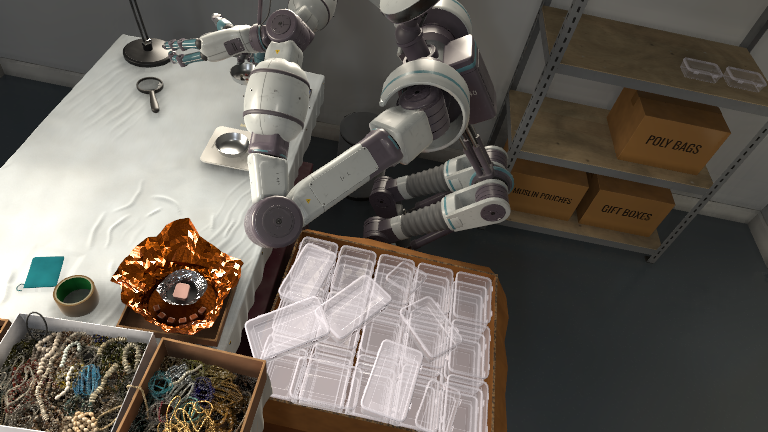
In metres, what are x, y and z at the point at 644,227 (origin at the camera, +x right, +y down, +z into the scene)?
(1.260, 0.056, 2.598)

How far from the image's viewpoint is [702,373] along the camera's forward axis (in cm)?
228.8

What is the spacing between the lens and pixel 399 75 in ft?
4.348

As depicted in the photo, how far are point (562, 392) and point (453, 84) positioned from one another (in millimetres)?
1418

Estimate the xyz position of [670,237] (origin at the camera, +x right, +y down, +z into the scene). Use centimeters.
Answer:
(134.4, 10.1, 252.0)

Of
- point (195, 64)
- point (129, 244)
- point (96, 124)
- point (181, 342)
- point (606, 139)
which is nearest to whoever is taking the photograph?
point (181, 342)

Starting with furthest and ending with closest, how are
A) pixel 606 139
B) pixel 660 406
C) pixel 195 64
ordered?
pixel 606 139, pixel 660 406, pixel 195 64

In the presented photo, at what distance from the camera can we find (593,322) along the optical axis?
7.801ft

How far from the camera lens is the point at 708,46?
222.6 centimetres

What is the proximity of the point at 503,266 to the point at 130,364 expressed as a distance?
1766 millimetres

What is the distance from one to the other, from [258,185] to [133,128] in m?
0.733

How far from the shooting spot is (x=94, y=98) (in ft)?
5.648

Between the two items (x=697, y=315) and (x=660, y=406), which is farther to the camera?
(x=697, y=315)

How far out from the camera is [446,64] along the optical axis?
1.344 m

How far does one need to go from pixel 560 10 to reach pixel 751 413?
1832 mm

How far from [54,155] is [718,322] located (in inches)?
108.16

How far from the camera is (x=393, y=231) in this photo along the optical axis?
185.4 cm

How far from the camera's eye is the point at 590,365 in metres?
2.230

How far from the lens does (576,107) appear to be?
2.543m

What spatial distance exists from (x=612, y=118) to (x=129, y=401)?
2.231 meters

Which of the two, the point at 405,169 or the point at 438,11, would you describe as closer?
the point at 438,11

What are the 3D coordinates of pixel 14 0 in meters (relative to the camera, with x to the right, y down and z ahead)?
(-1.755, -1.024, 2.552)

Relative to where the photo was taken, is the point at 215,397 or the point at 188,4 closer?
the point at 215,397
